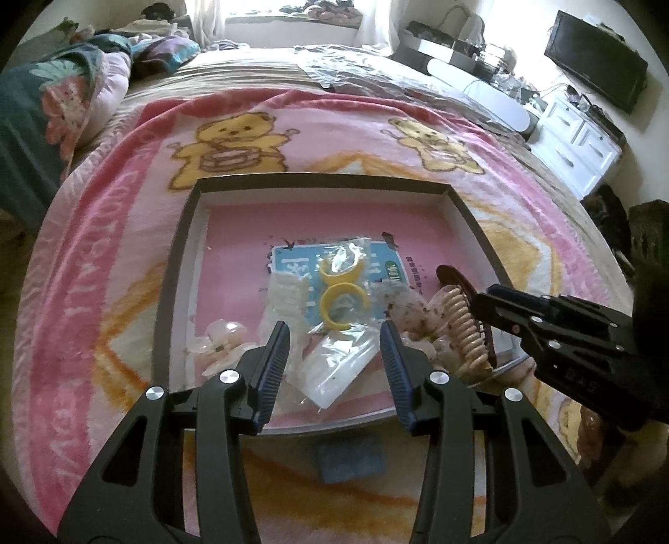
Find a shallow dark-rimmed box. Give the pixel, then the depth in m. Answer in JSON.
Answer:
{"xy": [176, 267], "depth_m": 0.178}

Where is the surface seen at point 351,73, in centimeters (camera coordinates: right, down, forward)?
(5.4, -60.4, 64.1)

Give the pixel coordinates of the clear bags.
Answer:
(330, 368)

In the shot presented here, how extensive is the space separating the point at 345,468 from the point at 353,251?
0.16 m

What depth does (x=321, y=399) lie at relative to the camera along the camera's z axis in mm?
149

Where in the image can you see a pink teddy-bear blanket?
(104, 259)

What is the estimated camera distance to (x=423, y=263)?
0.26 m

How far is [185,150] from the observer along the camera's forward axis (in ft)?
1.04

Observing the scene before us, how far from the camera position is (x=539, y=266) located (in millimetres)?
297

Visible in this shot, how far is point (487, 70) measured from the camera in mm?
1380

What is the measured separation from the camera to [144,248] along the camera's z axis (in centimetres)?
21.3

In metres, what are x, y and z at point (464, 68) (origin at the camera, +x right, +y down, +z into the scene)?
(1.090, -1.655, 1.466)

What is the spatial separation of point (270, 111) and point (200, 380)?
451mm

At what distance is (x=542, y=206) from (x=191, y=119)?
73.4 centimetres

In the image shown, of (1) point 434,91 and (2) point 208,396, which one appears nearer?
(2) point 208,396

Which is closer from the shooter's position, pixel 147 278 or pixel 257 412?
pixel 257 412

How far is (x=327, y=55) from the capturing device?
958 millimetres

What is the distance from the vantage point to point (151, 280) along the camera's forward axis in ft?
0.65

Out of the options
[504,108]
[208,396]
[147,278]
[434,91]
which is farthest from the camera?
[504,108]

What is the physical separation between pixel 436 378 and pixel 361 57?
1547mm
